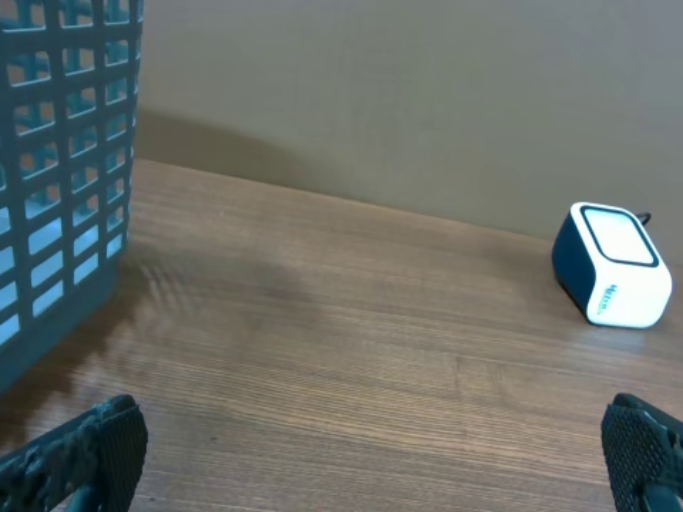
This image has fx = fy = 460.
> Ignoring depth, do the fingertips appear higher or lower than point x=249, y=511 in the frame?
higher
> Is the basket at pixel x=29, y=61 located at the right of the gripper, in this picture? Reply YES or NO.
NO
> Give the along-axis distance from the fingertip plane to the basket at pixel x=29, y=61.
6.5 inches
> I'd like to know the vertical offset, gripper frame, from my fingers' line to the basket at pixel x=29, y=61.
2.4 inches up
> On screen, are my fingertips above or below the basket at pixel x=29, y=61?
below
